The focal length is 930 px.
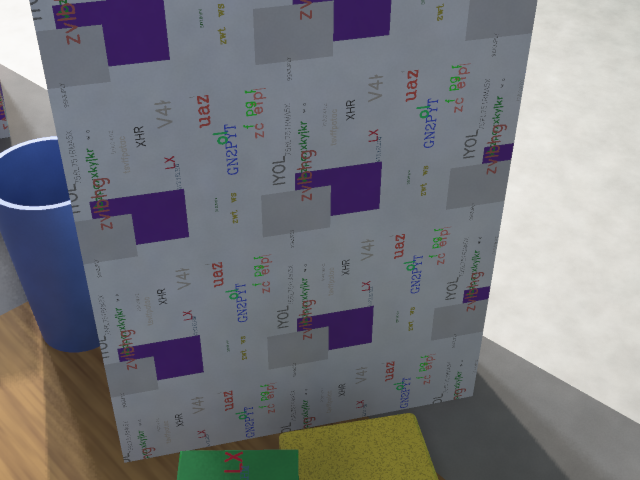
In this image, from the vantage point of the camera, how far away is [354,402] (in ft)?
1.64

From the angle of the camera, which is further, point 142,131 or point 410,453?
point 410,453

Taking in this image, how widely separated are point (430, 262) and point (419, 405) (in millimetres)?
105

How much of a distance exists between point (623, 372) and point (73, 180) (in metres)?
1.31

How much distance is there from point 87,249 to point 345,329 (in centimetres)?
13.7

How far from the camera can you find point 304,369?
474mm

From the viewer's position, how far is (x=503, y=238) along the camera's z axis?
1.78 meters

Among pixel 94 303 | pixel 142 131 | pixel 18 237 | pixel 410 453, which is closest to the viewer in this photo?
pixel 142 131

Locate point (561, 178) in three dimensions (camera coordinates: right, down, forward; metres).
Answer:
(0.499, -0.127, 1.933)

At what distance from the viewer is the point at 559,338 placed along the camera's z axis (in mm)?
1576

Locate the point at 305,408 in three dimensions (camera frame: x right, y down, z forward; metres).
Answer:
(-0.008, 0.089, 0.494)

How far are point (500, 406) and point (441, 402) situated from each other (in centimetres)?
3.3

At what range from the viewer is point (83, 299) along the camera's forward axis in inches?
20.44

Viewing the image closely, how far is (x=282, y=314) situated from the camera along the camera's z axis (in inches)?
17.57

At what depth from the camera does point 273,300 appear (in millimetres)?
439

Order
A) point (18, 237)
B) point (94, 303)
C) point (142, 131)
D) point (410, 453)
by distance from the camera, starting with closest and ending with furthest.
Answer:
point (142, 131), point (94, 303), point (410, 453), point (18, 237)

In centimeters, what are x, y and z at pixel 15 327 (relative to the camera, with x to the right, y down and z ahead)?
(-18.3, 5.3, 56.3)

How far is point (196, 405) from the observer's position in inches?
18.57

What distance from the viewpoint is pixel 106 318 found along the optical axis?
1.381ft

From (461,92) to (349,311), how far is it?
12.5cm

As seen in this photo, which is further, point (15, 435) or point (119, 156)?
point (15, 435)

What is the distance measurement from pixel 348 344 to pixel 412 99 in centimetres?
14.1
